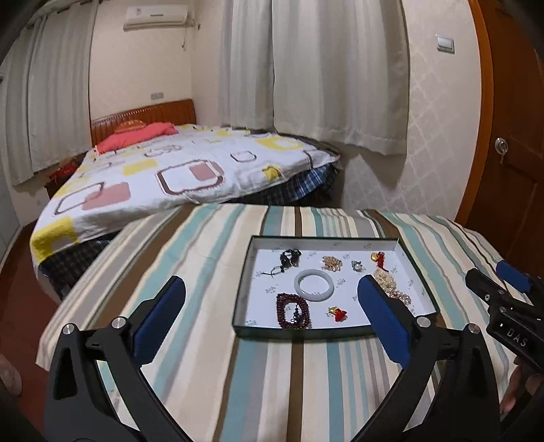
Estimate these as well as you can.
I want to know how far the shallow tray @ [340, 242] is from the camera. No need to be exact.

approx. 420 mm

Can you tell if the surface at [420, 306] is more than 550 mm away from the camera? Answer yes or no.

no

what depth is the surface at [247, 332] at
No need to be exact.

approx. 254 mm

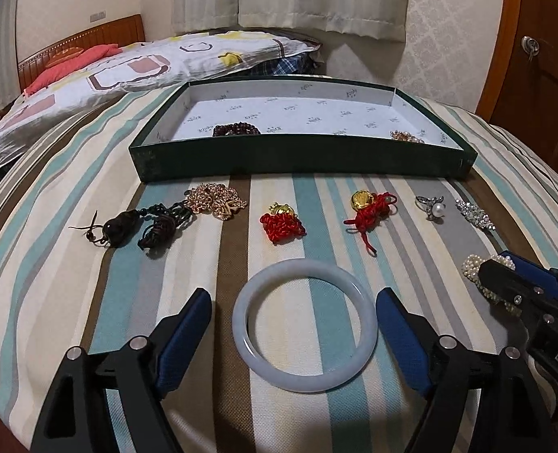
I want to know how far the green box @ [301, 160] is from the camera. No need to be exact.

approx. 192 mm

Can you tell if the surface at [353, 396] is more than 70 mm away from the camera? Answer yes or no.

yes

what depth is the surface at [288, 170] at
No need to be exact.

approx. 198 mm

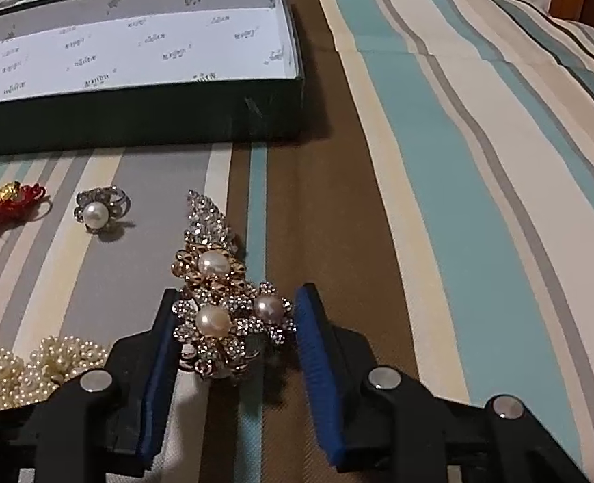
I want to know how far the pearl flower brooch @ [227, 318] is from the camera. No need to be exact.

approx. 110 mm

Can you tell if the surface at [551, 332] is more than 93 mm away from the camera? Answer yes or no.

yes

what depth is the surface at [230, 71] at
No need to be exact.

approx. 250 mm

